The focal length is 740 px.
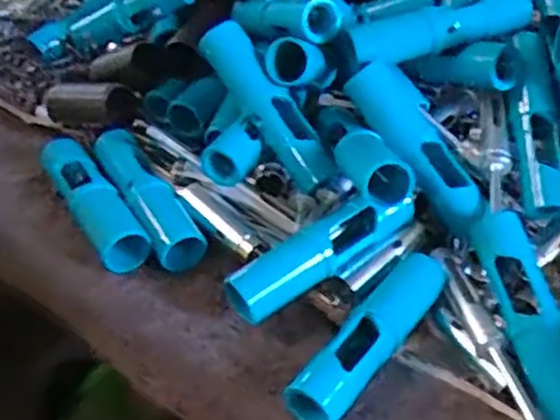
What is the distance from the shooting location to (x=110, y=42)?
0.609 metres

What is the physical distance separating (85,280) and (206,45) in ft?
0.549

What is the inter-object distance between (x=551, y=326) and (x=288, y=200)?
0.190 m

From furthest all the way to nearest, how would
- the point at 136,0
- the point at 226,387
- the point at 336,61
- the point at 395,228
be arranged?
the point at 136,0
the point at 336,61
the point at 395,228
the point at 226,387

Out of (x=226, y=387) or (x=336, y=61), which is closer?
(x=226, y=387)

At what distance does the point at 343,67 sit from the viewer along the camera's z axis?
499mm

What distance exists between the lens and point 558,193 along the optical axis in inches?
17.50

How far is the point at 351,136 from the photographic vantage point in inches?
17.82

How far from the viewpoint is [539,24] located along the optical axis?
475mm

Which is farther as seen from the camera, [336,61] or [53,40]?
[53,40]

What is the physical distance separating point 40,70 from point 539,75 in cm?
39.2

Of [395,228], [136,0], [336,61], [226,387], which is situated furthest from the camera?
[136,0]

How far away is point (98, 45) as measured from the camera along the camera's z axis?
61.3 cm

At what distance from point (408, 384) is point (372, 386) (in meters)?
0.020

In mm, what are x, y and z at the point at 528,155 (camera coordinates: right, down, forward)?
(154, -34, 450)

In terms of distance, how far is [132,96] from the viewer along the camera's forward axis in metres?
0.530

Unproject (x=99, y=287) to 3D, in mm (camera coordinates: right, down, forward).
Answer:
(-112, 48, 467)

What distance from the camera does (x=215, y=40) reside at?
0.469 metres

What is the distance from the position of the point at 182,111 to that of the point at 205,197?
0.088 meters

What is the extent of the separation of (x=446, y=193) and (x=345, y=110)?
0.328 feet

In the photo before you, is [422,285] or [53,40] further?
[53,40]

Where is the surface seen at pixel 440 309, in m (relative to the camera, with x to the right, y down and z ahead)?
(0.096, 0.060, 0.441)

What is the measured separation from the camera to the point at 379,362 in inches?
15.29
